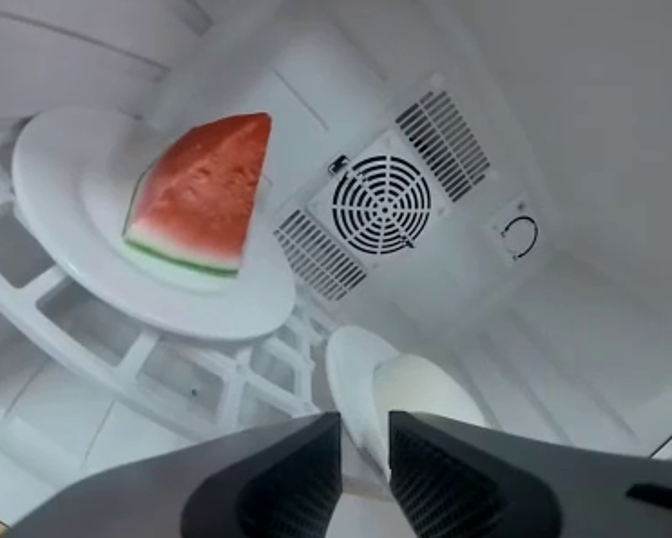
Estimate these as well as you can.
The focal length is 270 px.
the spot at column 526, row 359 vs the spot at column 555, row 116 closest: the spot at column 555, row 116
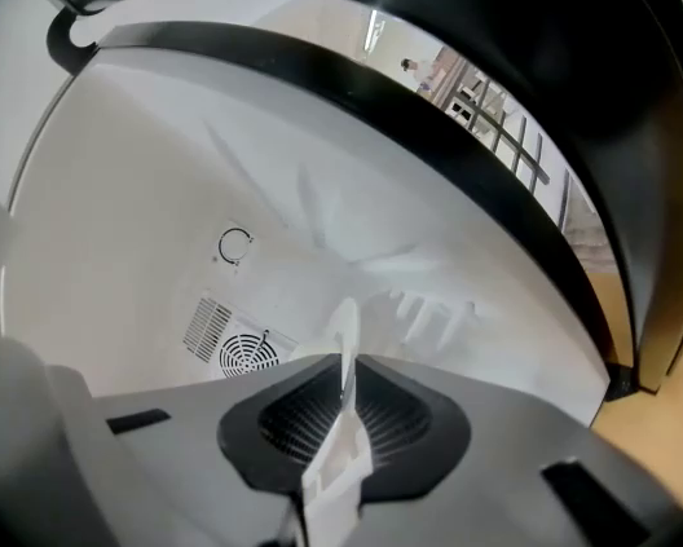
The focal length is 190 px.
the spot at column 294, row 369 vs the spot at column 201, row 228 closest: the spot at column 294, row 369
